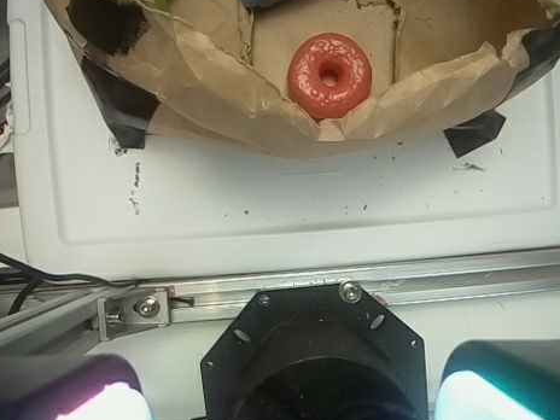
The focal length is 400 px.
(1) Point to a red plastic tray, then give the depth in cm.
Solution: The camera can't see the red plastic tray from here.
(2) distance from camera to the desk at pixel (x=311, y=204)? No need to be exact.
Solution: 27 cm
